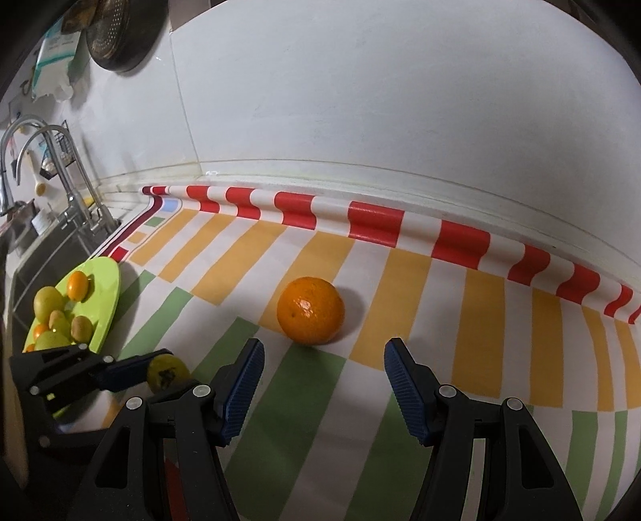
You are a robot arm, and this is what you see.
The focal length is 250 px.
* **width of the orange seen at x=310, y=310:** 40 millimetres.
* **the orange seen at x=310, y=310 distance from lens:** 134 millimetres.
